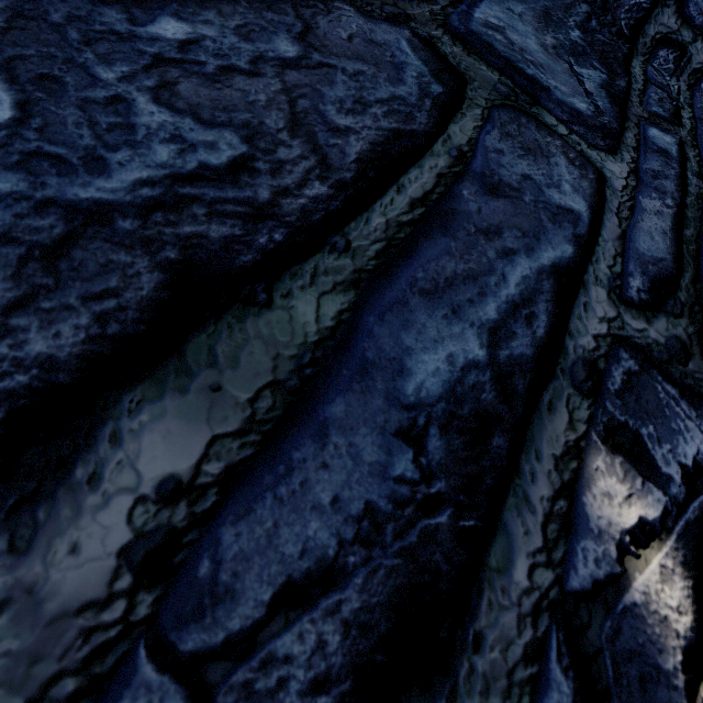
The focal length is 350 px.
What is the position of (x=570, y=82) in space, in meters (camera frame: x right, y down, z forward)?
(0.66, -0.80, 1.05)

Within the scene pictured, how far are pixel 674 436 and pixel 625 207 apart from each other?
57 centimetres

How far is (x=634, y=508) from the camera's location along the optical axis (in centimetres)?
52

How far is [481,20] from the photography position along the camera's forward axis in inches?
41.9

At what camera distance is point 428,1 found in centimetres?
102

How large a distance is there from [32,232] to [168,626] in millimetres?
487

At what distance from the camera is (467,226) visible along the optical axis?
0.67 meters

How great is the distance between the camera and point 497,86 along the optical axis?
923mm

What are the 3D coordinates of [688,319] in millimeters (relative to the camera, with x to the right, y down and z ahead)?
(705, -68, 736)

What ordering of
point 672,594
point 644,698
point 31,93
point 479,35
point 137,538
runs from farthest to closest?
point 479,35, point 31,93, point 672,594, point 644,698, point 137,538

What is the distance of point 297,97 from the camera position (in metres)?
0.69

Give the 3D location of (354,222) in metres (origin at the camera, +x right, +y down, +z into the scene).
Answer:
(0.00, -0.22, 0.60)

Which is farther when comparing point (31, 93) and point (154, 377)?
point (31, 93)

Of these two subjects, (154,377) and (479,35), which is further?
(479,35)

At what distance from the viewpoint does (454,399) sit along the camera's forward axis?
51cm

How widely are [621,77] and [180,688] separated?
1.82 metres

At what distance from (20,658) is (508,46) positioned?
1.56m

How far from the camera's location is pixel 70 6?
63 cm

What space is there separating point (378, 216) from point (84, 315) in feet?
1.51

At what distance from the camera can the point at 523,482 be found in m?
0.49

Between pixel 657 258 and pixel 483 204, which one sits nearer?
pixel 483 204

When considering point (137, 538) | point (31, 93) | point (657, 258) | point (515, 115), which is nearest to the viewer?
point (137, 538)

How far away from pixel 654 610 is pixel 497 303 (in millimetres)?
471
